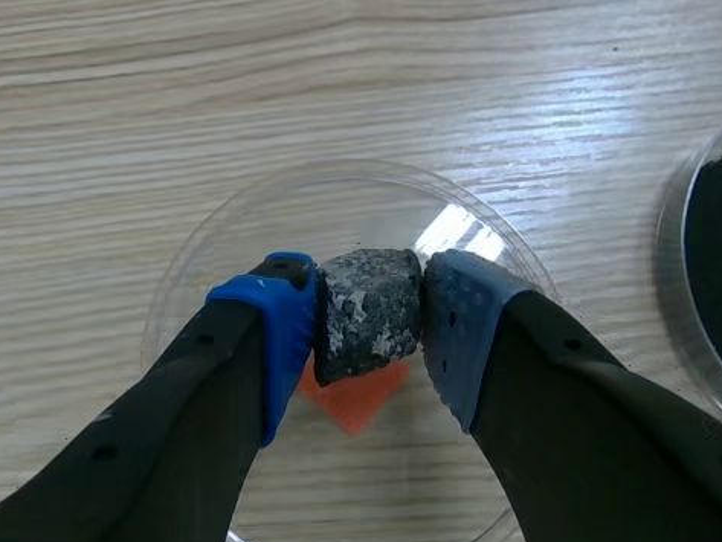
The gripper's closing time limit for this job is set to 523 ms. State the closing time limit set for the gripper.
The gripper's closing time limit is 523 ms.

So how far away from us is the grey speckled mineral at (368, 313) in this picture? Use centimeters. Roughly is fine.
14

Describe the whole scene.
A gripper with black arms and blue-toned fingertips holds a rough, dark grey speckled chunk above a clear round dish. An orange-red piece shows beneath the chunk, and part of another clear container with something dark in it is at the right edge. Everything is over a light wood-grain surface.

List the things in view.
In view are a two-fingered gripper, a grey speckled chunk, a clear round dish, an orange-red piece, a partly visible container with dark contents and a wood-grain surface.

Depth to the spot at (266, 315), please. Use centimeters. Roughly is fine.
12

